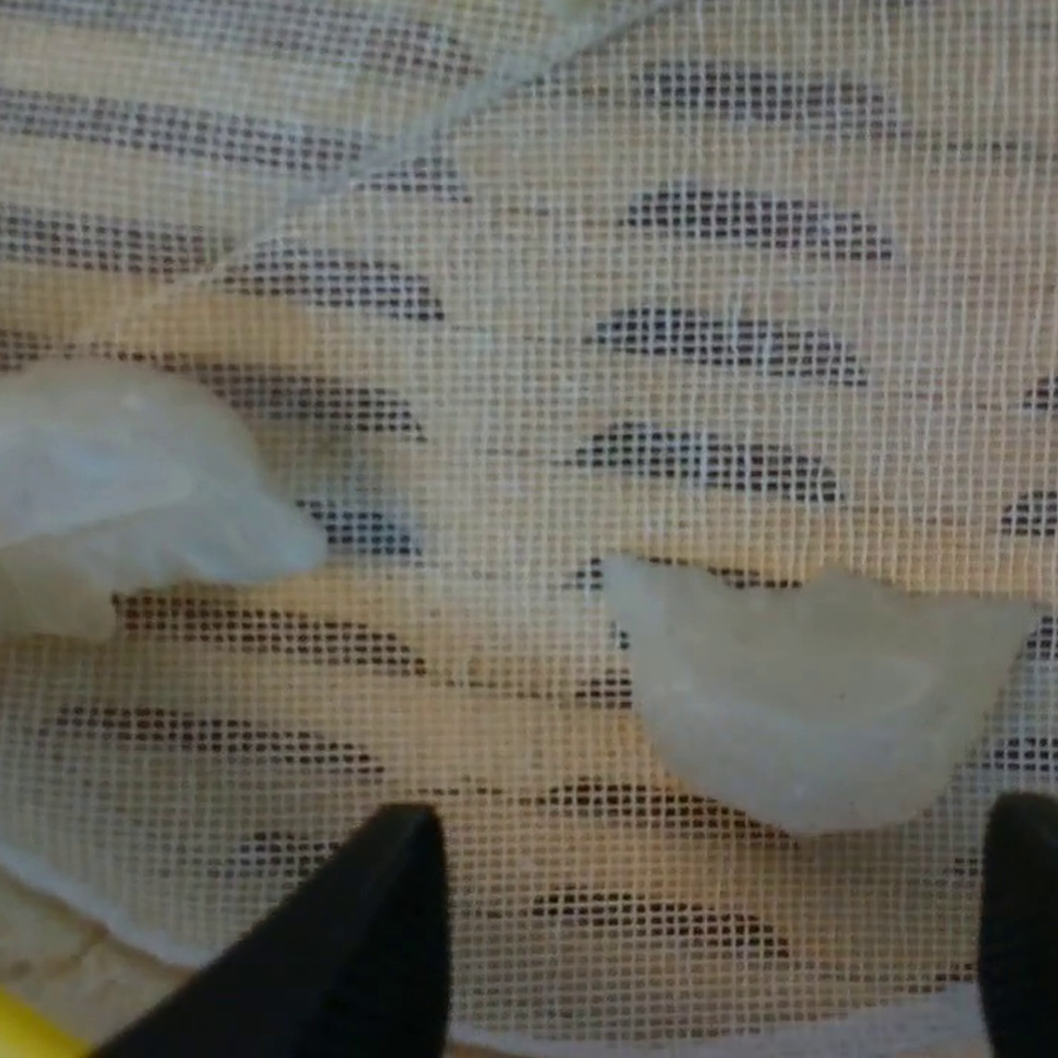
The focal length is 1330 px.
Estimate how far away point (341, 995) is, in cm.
8.7
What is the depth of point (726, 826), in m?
0.15
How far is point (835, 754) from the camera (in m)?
0.15
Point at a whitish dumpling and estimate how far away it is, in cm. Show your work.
Pixel: (85, 494)
Edges: (84, 359), (113, 632)
Span in pixels = sqrt((113 - 84)^2 + (632 - 359)^2) = 275 px
Physical span: about 3.0 cm
Distance from the camera = focal length * physical span / span in pixels = 1330 * 3.0 / 275 = 14.5 cm
